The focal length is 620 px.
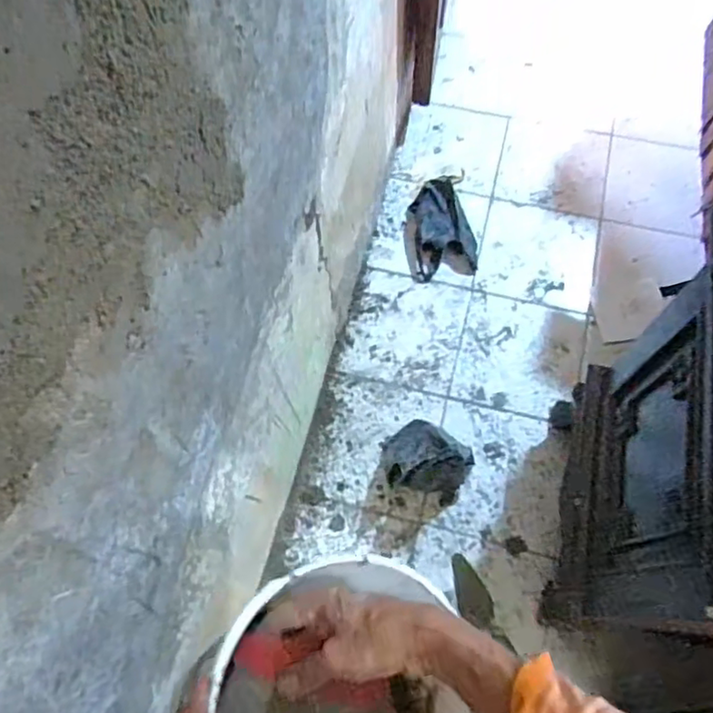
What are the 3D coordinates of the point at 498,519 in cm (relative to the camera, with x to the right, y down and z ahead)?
(31.8, 36.4, 139.4)

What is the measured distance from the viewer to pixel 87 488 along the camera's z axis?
566 millimetres

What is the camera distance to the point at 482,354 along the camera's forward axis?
5.040 ft

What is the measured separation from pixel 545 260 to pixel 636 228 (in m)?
0.249

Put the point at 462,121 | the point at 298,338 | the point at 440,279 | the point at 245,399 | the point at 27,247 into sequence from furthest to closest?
the point at 462,121 → the point at 440,279 → the point at 298,338 → the point at 245,399 → the point at 27,247

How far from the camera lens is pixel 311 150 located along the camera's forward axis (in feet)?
3.196

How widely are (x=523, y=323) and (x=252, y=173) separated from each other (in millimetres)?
994

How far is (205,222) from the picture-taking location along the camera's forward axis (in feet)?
2.215

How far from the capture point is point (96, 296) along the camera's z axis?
0.509m

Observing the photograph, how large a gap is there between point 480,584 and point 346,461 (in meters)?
0.393

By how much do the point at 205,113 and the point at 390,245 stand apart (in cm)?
106.5

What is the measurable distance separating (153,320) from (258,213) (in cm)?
27.6

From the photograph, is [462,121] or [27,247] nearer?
[27,247]

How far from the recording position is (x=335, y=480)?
143.4 cm

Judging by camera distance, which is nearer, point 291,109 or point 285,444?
point 291,109

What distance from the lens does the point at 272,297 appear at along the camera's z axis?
973mm

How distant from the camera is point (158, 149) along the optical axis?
0.550 metres

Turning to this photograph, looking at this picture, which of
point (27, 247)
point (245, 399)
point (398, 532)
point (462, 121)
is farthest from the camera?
point (462, 121)

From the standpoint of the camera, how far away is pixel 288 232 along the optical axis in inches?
38.68

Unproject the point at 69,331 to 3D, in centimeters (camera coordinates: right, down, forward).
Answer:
(-22.5, -2.0, 48.5)

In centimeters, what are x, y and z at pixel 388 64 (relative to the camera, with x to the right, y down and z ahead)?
(7.4, -67.8, 141.2)

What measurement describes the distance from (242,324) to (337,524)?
27.40 inches
